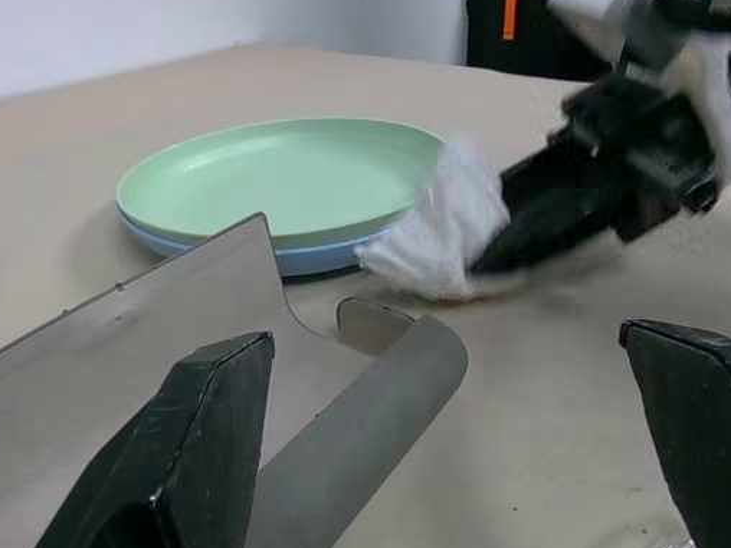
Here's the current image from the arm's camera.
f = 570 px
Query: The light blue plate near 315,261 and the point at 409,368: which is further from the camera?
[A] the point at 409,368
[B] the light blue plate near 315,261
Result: [B] the light blue plate near 315,261
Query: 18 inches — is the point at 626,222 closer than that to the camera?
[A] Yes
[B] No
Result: [A] Yes
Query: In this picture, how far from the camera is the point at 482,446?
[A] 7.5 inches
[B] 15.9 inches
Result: [A] 7.5 inches
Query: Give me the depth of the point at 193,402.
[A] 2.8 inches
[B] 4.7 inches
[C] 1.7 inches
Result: [A] 2.8 inches
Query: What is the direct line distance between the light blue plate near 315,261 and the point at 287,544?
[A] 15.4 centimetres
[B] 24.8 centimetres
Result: [A] 15.4 centimetres
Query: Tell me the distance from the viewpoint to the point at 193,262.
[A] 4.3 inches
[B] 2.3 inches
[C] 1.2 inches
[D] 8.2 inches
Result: [D] 8.2 inches
